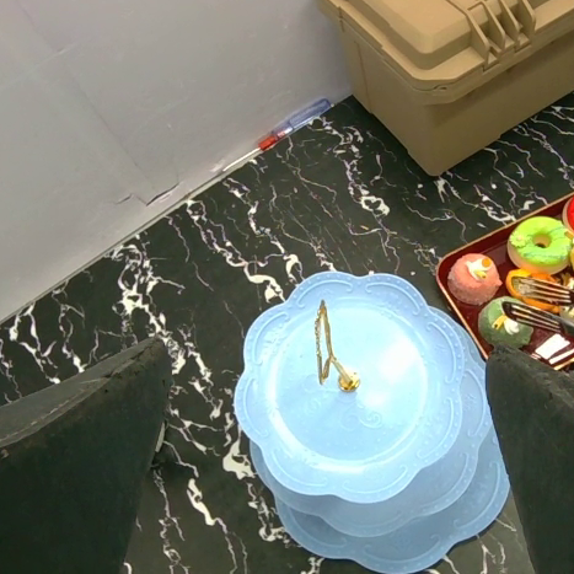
The real width of the green donut @ <541, 239> is roughly 2.5 inches.
Measured from the camera, the dark red tray is 24.3 inches away.
The distance from the green donut @ <541, 239> to the dark red tray @ <491, 245> is 2.2 inches.
The camera is separated from the green donut @ <541, 239> by 23.1 inches.
